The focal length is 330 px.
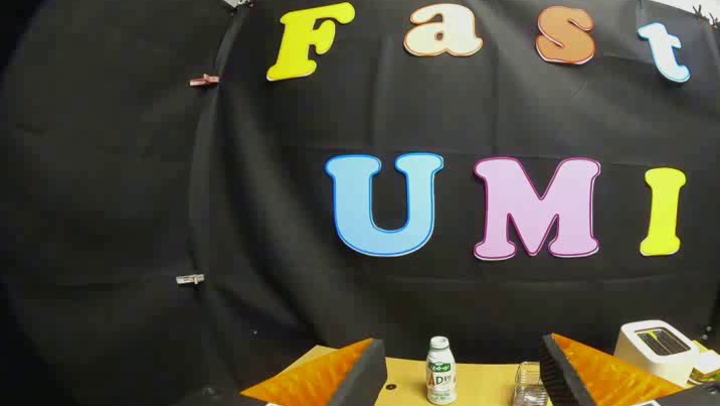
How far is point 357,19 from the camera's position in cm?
93.7

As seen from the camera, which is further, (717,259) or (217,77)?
(217,77)

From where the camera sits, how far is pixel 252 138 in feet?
3.36

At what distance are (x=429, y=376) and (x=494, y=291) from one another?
363mm

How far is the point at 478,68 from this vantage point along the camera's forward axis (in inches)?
32.47

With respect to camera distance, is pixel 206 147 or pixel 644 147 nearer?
pixel 644 147

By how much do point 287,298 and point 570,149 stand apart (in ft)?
3.30

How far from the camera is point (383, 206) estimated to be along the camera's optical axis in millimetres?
907

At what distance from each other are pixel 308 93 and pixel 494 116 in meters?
0.58

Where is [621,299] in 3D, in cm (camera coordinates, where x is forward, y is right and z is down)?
(66.0, 72.4, 33.9)

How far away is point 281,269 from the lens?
3.257 feet

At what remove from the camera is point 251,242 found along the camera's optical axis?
102.1 centimetres

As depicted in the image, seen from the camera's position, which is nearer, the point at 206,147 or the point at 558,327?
the point at 558,327

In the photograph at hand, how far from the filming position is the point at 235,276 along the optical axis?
3.410ft

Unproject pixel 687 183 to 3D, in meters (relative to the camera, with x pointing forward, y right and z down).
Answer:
(0.585, 0.954, -0.059)

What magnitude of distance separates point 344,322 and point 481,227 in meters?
0.53

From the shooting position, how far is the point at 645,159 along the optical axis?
2.138ft

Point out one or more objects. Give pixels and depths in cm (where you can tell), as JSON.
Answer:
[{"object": "white toaster", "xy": [658, 348], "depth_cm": 35.7}, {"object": "clear glass cup", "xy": [529, 388]}, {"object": "small white bottle", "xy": [440, 370], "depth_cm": 57.2}]
